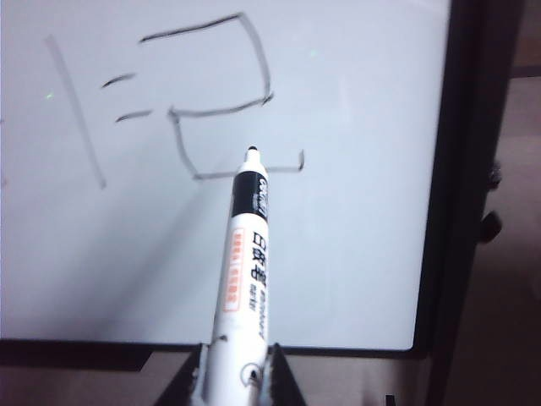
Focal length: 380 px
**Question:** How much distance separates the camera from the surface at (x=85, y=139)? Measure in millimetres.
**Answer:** 314 mm or so.

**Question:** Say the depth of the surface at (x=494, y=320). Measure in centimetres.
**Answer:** The depth is 121.4 cm.

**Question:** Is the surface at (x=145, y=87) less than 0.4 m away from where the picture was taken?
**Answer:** Yes.

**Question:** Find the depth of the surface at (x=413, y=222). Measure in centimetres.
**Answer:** About 32.7 cm.

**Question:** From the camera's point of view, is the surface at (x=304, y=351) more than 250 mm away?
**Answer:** Yes.

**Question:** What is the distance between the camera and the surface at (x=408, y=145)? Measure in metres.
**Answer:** 0.287 m from the camera.

